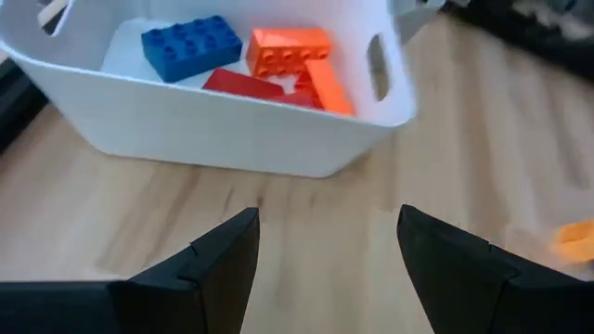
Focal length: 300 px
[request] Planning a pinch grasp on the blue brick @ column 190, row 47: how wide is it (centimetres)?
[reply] approx. 4cm
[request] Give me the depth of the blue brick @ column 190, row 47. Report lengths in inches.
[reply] approx. 8in
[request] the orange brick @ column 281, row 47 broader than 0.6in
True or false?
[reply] true
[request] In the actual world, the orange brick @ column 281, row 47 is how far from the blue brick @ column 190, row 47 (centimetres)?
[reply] approx. 7cm
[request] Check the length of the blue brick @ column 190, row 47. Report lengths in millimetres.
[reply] approx. 66mm
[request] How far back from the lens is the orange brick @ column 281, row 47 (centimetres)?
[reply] approx. 23cm
